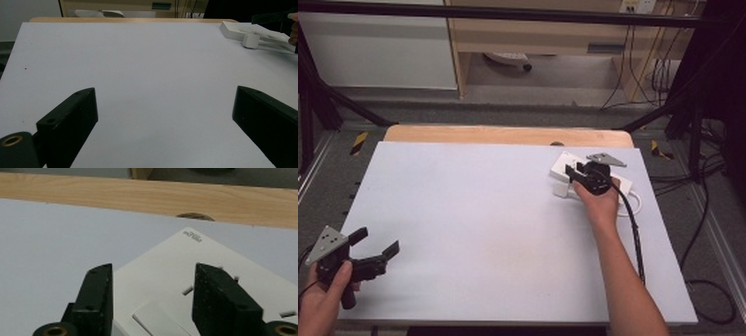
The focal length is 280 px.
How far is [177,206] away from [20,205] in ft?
0.547

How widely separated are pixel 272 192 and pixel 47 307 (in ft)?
0.820

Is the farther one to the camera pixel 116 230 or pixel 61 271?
pixel 116 230

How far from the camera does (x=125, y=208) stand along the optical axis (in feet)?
1.010

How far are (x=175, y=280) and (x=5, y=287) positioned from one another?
0.130 metres

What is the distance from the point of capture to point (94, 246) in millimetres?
227

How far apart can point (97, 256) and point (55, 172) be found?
1.454 m

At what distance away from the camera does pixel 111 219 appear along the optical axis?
254 millimetres

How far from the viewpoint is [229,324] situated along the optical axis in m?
0.070

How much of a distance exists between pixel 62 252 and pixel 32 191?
17.7cm

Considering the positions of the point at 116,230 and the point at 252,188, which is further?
the point at 252,188

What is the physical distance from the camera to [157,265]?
0.170m

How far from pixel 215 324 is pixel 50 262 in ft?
0.557

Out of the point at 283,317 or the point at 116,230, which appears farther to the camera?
the point at 116,230

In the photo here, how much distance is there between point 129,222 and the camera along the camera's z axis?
0.814ft

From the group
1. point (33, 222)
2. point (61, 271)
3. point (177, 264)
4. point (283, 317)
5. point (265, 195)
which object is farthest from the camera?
point (265, 195)

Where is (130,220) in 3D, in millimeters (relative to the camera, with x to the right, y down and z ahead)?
(-17, -28, 249)

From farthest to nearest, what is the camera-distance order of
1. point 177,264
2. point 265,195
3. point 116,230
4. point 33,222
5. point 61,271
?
point 265,195 > point 33,222 > point 116,230 > point 61,271 > point 177,264

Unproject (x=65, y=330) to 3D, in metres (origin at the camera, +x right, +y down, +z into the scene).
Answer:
(-0.021, 0.020, 0.067)

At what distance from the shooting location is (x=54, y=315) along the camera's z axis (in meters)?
0.177

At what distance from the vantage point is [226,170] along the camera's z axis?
1.654 m

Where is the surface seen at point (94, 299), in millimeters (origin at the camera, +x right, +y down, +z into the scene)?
(-15, 13, 76)

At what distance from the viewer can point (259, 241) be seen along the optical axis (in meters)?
0.215
